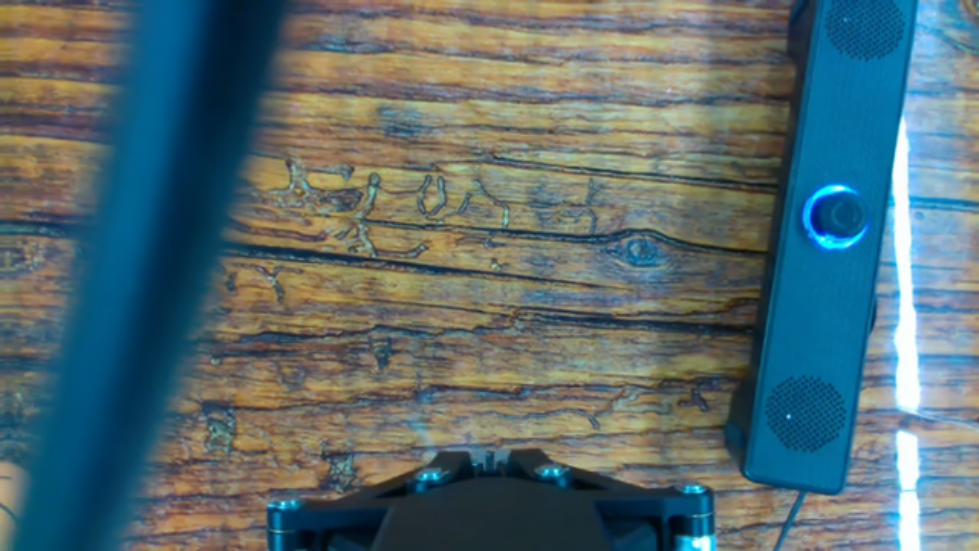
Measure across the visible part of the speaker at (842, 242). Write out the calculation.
Physical span ≈ 6.1 cm
Edge pixels: (772, 231), (881, 249)
Span in the image = √((881 − 772)² + (249 − 231)²) = 110 px
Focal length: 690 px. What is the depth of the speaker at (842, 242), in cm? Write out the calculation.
Depth = focal length × physical span / span in the image = 690 × 6.1 / 110 = 38.3 cm
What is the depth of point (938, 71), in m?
0.469
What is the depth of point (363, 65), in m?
0.437
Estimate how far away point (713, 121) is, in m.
0.456
